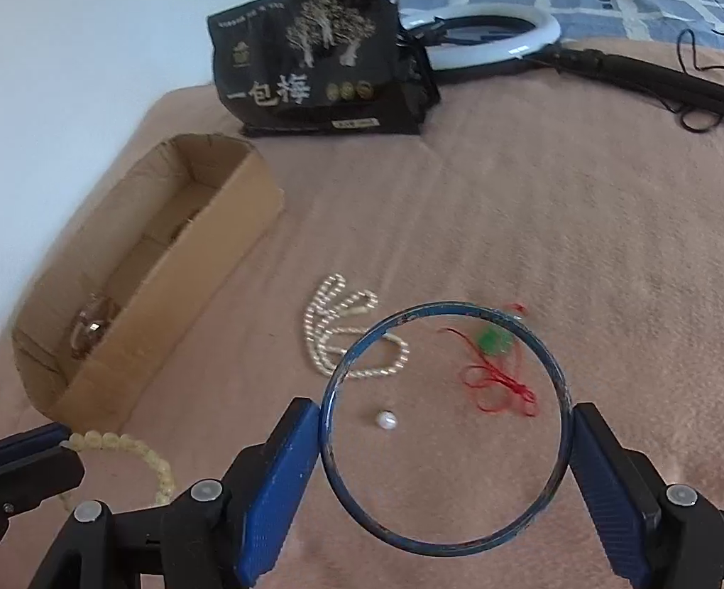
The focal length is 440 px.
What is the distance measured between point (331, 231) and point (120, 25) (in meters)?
0.599

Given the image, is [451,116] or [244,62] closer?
[451,116]

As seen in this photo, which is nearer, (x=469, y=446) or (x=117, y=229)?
(x=469, y=446)

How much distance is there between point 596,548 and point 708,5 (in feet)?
2.791

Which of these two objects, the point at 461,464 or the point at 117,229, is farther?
the point at 117,229

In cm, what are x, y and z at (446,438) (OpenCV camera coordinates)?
(4.0, 7.2, 20.6)

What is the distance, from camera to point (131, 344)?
10.69 inches

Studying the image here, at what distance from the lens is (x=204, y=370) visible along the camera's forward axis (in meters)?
0.284

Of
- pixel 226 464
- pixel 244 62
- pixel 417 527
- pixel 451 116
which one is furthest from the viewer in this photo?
pixel 244 62

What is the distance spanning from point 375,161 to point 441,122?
0.074 meters

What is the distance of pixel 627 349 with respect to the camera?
197mm

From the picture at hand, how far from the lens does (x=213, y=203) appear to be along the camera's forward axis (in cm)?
29.2

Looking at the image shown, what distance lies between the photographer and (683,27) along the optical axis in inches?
15.85

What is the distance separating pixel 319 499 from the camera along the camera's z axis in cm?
20.8

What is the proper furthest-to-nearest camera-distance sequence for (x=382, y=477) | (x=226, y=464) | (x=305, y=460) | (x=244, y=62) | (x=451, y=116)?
(x=244, y=62) > (x=451, y=116) > (x=226, y=464) > (x=382, y=477) > (x=305, y=460)

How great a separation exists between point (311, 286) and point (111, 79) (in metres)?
0.583

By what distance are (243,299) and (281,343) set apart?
2.21 inches

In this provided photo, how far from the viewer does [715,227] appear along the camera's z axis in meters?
0.215

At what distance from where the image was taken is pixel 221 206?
0.983 feet

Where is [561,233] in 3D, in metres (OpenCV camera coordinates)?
(0.125, -0.039, 0.254)

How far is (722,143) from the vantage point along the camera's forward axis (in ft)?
0.830

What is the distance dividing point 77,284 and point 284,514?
397 millimetres

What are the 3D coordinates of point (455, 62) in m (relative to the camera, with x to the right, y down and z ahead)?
(0.085, -0.229, 0.383)
